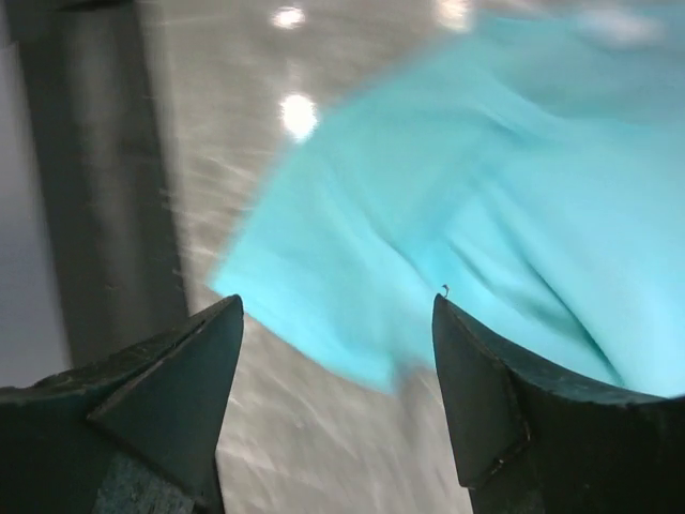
- camera depth of the point at (587, 362): 30 centimeters
- camera depth of the point at (306, 456): 34 centimeters
- camera depth of the point at (438, 168): 30 centimeters
- camera depth of the point at (396, 24): 30 centimeters
- camera depth of the point at (521, 210): 30 centimeters
- camera depth of the point at (478, 267): 31 centimeters
- the point at (396, 24)–the point at (306, 456) distance: 34 centimeters
- the point at (115, 232) camera range: 34 centimeters
